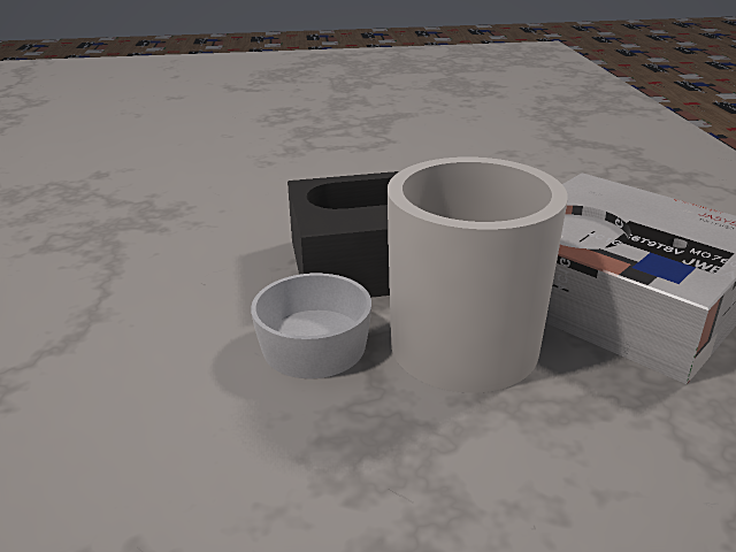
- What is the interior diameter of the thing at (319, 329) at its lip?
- About 3cm.
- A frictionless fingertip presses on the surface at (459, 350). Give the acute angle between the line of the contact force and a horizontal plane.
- About 2 degrees.
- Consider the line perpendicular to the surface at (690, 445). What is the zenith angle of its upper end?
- About 0 degrees.
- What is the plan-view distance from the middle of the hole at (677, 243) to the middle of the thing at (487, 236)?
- About 7cm.
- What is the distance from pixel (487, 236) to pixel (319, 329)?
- About 7cm.
